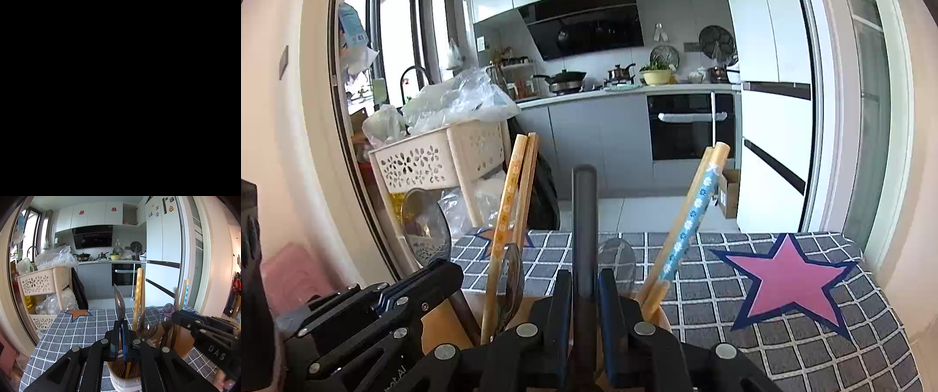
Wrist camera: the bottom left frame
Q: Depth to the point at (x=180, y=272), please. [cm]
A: ~47.2 centimeters
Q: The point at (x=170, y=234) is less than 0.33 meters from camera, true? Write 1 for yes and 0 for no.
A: 0
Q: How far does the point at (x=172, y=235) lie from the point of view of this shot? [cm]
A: ~63.1 centimeters
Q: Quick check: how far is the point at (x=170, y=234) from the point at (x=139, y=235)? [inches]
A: ~65.8 inches
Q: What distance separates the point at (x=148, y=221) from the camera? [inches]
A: ~38.4 inches
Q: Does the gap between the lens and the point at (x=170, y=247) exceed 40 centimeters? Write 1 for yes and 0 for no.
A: 1
